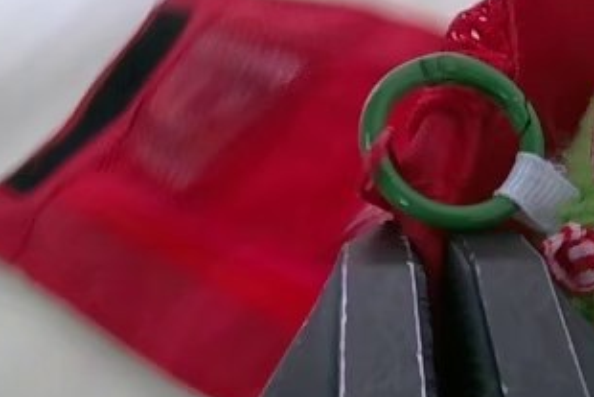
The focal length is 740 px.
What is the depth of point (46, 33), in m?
0.419
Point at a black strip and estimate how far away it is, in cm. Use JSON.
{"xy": [152, 45], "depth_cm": 37.1}
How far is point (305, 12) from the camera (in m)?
0.336
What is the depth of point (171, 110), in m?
0.332
